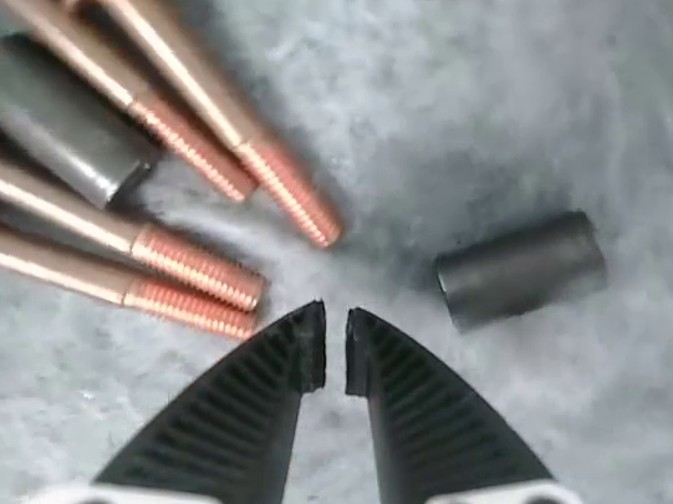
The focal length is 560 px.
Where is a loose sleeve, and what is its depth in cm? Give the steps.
Position in the image: (519, 266)
Opposite edges: (443, 293), (597, 245)
Size in pixels = √((597 − 443)² + (293 − 245)²) = 161 px
Physical size ≈ 3.5 cm
Depth = focal length × physical size ÷ size in pixels = 560 × 3.5 ÷ 161 = 12.2 cm
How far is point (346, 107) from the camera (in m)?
0.12
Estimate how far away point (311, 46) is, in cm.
11.8
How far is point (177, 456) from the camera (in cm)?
8.5
